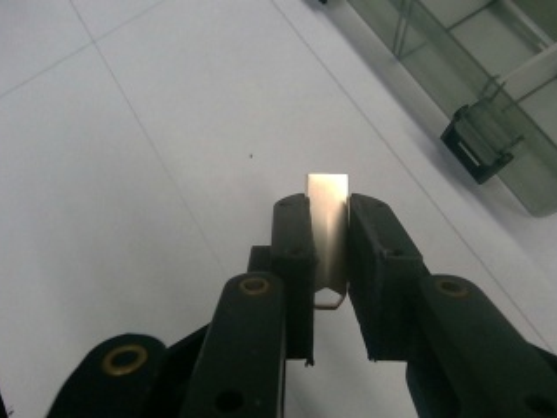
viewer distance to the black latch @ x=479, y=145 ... 139 mm
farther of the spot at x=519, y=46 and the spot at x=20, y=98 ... the spot at x=20, y=98
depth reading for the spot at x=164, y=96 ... 193 mm
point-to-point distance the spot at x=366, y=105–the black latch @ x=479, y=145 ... 56 mm
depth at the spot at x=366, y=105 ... 176 mm
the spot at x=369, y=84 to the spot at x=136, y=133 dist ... 117 mm
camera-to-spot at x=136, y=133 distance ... 190 mm
